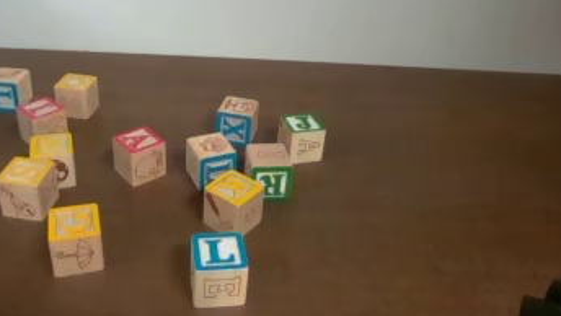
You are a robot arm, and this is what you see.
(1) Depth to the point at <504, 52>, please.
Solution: The camera is 66.0 centimetres from the point at <504, 52>.
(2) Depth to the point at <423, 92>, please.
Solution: The camera is 60.1 centimetres from the point at <423, 92>.
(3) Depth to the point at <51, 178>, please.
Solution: The camera is 36.2 centimetres from the point at <51, 178>.
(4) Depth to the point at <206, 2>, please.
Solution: The camera is 59.0 centimetres from the point at <206, 2>.
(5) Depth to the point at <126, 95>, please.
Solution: The camera is 52.7 centimetres from the point at <126, 95>.
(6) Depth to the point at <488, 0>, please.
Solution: The camera is 62.1 centimetres from the point at <488, 0>.
